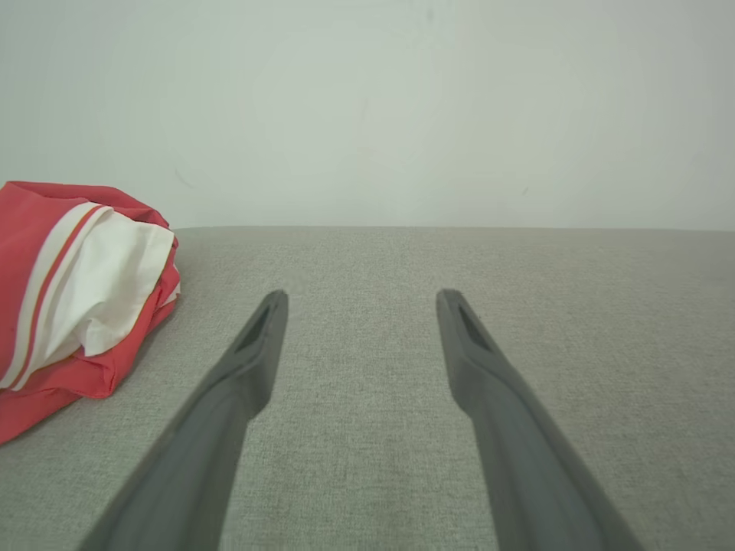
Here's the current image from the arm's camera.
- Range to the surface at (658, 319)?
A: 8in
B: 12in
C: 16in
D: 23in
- B
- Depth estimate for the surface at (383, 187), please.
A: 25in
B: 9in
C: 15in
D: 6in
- A
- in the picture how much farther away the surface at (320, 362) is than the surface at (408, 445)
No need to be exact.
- 2in
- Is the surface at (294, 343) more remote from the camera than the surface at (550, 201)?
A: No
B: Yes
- A
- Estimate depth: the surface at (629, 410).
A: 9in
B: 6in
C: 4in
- A
